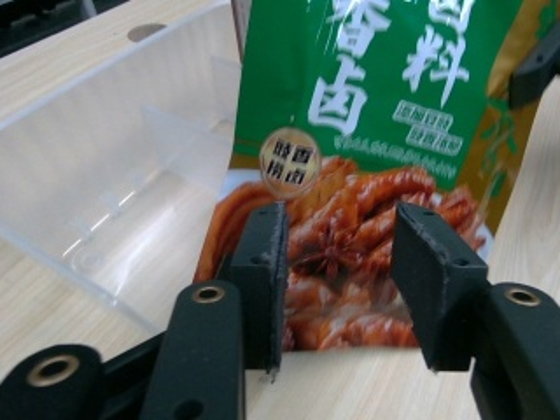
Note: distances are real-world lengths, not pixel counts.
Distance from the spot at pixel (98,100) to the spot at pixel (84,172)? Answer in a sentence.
The 3D distance between the spot at pixel (84,172) and the spot at pixel (98,100) comes to 4.7cm.
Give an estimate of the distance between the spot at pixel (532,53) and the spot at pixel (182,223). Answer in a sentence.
From the spot at pixel (532,53) to the spot at pixel (182,223) it is 23.0cm.
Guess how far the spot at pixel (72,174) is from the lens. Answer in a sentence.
As far as I can tell, the spot at pixel (72,174) is 24.4cm from the camera.
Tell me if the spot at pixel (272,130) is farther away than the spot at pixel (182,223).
No.
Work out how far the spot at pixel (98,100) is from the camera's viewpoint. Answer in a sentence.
The distance from the camera to the spot at pixel (98,100) comes out to 24.1cm.
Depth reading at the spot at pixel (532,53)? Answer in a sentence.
Relative to the camera, the spot at pixel (532,53) sits at a depth of 17.1cm.
